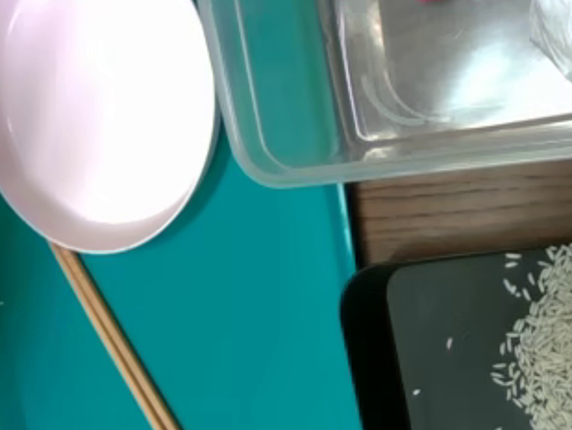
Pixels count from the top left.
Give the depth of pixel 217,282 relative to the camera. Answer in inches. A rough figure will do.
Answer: approx. 14 inches
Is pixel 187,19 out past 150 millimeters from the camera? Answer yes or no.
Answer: yes
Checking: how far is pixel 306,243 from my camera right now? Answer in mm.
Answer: approx. 334 millimeters
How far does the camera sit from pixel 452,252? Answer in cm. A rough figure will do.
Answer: approx. 30 centimeters
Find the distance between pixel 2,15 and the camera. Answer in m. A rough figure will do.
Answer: approx. 0.40 meters
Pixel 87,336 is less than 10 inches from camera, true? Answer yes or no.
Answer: no
